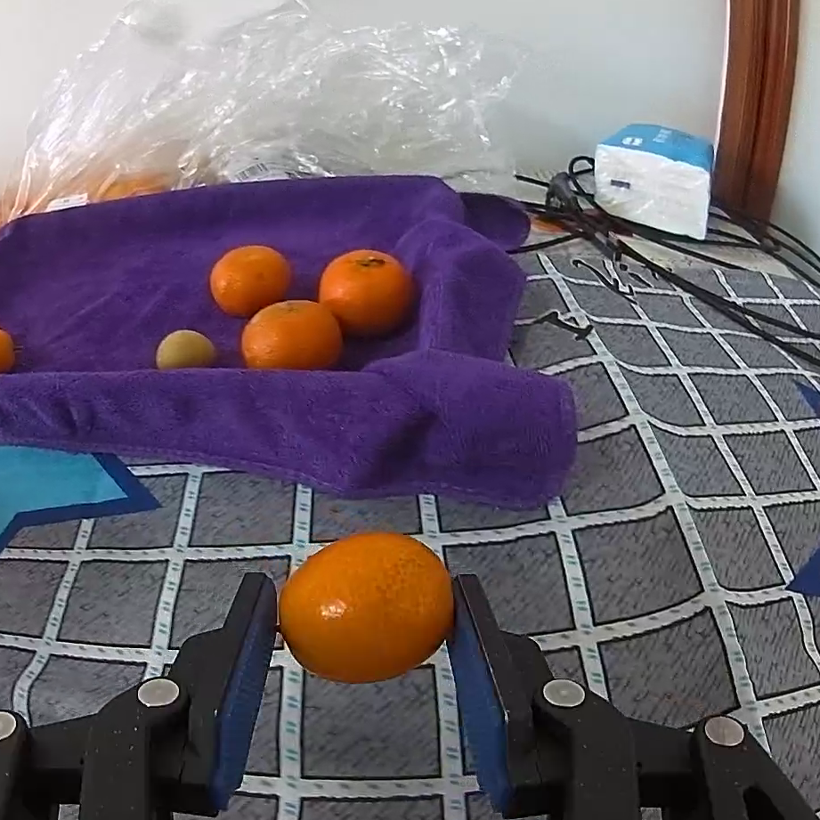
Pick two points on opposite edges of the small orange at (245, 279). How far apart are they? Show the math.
Real span: about 4.1 cm
Edges: (213, 298), (285, 258)
Span in the image = sqrt((285 - 213)^2 + (298 - 258)^2) = 82 px
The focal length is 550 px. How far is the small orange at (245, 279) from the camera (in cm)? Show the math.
Distance = focal length * real span / span in the image = 550 * 4.1 / 82 = 27.5 cm
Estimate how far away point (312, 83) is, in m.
0.360
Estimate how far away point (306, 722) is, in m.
0.136
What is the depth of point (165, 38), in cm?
33.2
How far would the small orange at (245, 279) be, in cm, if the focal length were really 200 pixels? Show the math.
Distance = focal length * real span / span in the image = 200 * 4.1 / 82 = 10.0 cm
